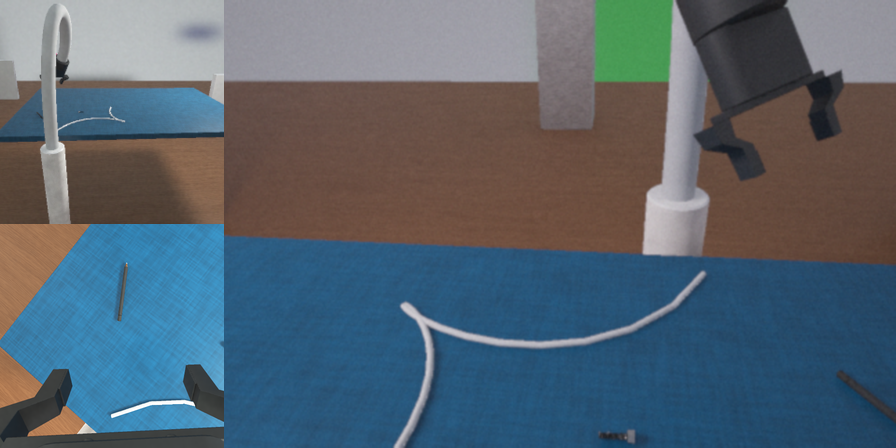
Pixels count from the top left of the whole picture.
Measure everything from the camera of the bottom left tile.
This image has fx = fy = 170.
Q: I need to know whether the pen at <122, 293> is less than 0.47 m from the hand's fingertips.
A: Yes
